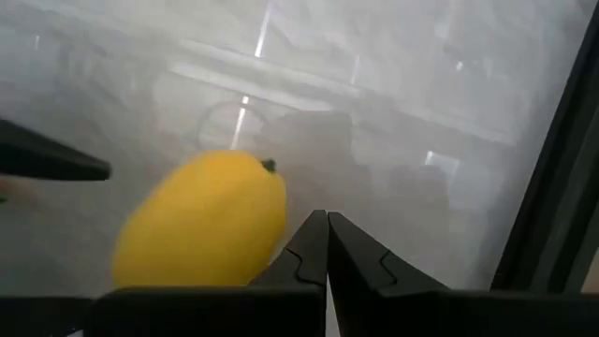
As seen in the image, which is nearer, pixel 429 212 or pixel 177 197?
pixel 177 197

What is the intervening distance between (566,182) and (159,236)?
15.4 centimetres

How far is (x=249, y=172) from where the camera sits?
0.380ft

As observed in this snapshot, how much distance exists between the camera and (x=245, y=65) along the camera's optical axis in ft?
0.42

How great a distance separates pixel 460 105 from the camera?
0.13m

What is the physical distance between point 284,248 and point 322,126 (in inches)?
2.66

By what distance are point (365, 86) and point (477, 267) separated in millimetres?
92

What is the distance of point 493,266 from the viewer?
0.13 meters

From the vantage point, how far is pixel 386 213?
0.13 m

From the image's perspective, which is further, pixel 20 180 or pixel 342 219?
pixel 20 180

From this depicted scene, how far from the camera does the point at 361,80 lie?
127 millimetres

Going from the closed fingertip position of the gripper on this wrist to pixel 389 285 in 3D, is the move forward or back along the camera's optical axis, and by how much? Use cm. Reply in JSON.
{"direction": "back", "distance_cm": 5.1}

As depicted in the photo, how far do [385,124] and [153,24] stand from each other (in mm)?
107

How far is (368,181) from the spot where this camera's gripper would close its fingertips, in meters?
0.03

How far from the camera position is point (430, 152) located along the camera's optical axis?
12.8 centimetres

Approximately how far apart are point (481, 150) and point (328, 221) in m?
0.08

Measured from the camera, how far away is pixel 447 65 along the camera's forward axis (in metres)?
0.12

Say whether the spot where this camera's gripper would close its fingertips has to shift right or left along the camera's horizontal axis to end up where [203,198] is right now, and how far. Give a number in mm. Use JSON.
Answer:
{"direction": "left", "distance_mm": 45}

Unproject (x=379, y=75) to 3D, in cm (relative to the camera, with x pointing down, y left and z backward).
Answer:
(-4.0, -3.3, -12.6)

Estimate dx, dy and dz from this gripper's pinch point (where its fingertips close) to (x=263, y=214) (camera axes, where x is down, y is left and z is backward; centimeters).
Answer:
(-0.2, 2.4, -0.7)

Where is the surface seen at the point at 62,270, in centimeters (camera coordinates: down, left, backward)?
(4.6, 11.0, -13.9)

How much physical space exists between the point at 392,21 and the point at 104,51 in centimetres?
12.3

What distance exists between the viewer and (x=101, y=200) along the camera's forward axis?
0.445ft

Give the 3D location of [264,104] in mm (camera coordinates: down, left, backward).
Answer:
(-29, 15, -129)

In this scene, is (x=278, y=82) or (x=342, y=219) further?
(x=278, y=82)
